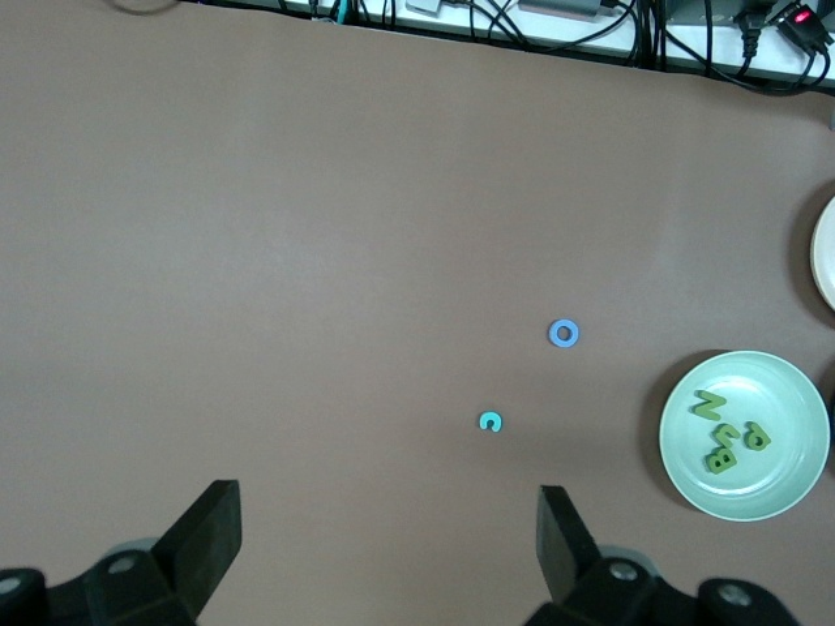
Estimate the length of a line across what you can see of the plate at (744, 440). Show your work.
Real size ≈ 19.6 cm
Opposite edges: (744, 351), (744, 521)
Size in pixels = 521 - 351 = 170 px
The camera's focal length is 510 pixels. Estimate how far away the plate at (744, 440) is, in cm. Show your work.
Depth = focal length * real size / size in pixels = 510 * 19.6 / 170 = 58.8 cm
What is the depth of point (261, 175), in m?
0.59
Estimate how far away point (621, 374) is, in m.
0.60
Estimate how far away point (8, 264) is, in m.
0.59
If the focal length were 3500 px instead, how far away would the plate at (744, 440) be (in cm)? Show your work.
Depth = focal length * real size / size in pixels = 3500 * 19.6 / 170 = 403.5 cm
